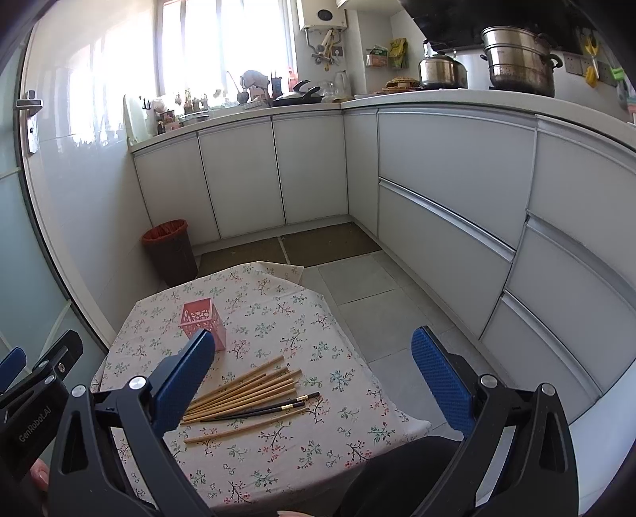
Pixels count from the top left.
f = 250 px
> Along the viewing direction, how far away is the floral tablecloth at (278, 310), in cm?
roughly 60 cm
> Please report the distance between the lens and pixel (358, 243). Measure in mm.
roughly 1372 mm
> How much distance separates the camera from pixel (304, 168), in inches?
roughly 52 in
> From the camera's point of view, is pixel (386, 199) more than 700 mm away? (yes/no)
yes
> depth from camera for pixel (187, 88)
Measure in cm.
roughly 132 cm
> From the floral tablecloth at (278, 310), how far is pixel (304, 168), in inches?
roughly 38 in
